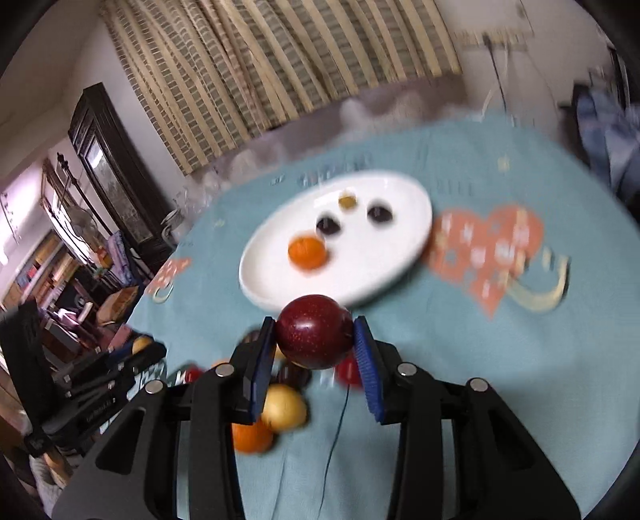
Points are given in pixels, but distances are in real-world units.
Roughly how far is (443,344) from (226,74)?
3.620 feet

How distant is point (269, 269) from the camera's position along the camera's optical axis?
0.34m

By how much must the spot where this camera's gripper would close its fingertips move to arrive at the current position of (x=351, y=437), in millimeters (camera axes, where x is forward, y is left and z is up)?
(18, -25, -94)

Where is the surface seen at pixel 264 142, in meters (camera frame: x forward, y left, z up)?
(1.087, 0.255, 0.583)

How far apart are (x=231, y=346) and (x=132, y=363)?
13.5 cm

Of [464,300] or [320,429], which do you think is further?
[464,300]

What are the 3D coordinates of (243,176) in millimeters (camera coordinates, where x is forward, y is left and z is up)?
(1252, 400, 467)

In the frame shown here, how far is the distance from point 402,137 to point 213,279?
1.640 ft

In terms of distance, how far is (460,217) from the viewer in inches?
9.70

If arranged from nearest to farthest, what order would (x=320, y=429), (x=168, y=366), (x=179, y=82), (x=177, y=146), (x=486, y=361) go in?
(x=486, y=361), (x=320, y=429), (x=168, y=366), (x=179, y=82), (x=177, y=146)

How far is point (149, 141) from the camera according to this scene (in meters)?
1.16

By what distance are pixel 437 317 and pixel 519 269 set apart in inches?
3.65

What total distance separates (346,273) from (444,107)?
956 millimetres

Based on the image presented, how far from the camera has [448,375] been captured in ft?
0.49

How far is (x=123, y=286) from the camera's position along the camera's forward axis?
5.211 feet

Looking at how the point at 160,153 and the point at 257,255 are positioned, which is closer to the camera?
the point at 257,255

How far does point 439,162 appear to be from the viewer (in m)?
0.35

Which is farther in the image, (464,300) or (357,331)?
(464,300)

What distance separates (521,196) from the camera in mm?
215

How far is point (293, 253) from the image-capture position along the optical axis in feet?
0.94

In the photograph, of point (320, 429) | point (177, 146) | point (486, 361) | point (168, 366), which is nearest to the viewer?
point (486, 361)

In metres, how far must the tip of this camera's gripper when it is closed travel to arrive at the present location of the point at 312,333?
0.02

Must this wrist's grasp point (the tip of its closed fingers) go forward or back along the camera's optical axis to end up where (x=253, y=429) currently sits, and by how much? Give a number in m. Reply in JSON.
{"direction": "forward", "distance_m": 0.021}

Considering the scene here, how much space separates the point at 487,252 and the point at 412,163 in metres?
0.25

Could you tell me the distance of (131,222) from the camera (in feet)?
4.64

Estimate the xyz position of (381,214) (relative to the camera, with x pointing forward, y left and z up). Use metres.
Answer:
(0.289, -0.078, 0.058)

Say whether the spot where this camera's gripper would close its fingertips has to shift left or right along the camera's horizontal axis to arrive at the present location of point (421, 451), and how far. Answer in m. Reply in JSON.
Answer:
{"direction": "right", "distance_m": 0.024}
